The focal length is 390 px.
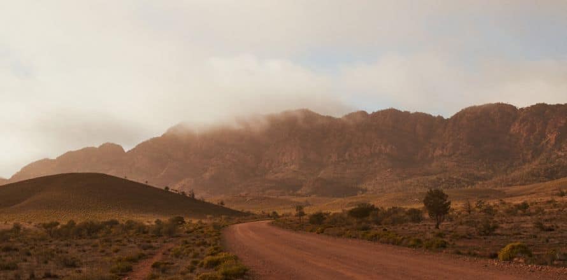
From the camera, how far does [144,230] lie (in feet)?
177

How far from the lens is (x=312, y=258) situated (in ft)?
73.1

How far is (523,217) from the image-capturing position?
50.9m

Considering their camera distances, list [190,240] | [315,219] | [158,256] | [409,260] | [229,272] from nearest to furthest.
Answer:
[229,272], [409,260], [158,256], [190,240], [315,219]

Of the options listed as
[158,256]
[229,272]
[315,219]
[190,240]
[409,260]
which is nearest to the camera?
[229,272]

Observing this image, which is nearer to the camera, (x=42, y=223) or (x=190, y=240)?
(x=190, y=240)

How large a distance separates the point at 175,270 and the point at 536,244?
74.2 ft

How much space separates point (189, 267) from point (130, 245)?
17993 millimetres

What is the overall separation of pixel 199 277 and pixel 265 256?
8.23 meters

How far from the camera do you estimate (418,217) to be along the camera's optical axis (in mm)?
59719

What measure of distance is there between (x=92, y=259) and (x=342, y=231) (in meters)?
23.6

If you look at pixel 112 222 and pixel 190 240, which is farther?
pixel 112 222

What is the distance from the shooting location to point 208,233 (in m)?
46.5

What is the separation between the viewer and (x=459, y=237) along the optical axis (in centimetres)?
3155

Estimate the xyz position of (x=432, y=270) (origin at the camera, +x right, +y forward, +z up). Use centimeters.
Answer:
(656, 1738, -578)

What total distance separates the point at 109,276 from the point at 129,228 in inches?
1727

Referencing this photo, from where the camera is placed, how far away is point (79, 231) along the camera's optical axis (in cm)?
4962

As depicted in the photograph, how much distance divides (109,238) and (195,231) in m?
12.5

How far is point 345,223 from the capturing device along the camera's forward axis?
5938cm

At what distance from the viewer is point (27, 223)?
7025cm

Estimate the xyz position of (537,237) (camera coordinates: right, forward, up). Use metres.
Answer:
(19.17, 29.73, -7.33)

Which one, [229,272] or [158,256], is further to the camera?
[158,256]

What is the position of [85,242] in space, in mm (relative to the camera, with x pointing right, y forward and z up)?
(-19573, 38844, -10148)
